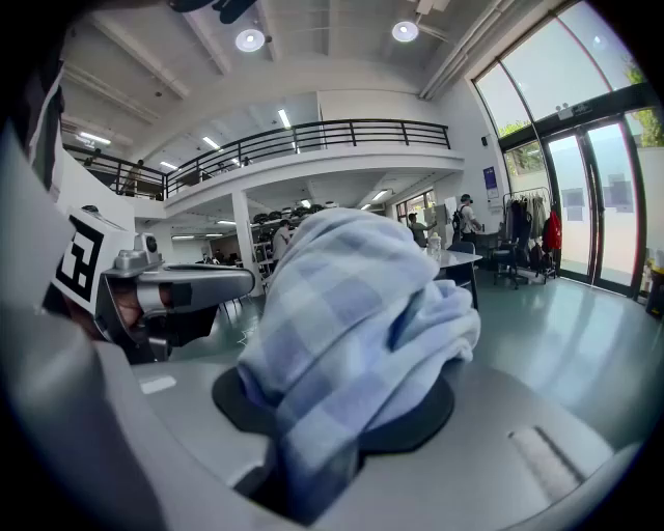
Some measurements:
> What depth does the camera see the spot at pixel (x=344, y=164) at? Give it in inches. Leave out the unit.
109.4
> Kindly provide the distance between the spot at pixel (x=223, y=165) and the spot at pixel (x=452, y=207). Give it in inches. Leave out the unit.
218.3
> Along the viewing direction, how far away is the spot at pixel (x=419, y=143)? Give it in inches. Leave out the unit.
115.1
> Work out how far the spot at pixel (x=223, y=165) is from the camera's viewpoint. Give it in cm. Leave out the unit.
291.4
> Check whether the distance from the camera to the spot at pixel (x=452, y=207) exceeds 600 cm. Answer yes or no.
No
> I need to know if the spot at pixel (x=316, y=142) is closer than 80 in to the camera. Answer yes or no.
No
